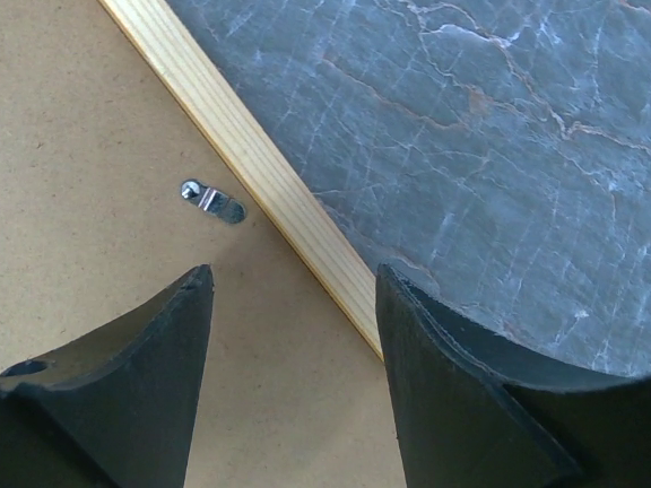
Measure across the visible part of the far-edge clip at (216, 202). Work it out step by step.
Actual size ≈ 2.4 cm
Opposite edges: (182, 184), (244, 218)
Apparent size = √((244 − 182)² + (218 − 184)²) = 71 px
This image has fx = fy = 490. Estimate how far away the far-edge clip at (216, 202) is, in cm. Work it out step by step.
Distance from the camera = focal length × actual size / apparent size = 490 × 2.4 / 71 = 16.6 cm
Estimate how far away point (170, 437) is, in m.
0.10
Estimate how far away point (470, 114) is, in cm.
19.7
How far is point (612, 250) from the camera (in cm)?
21.9
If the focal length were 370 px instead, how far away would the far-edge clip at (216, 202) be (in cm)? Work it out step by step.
Distance from the camera = focal length × actual size / apparent size = 370 × 2.4 / 71 = 12.5 cm
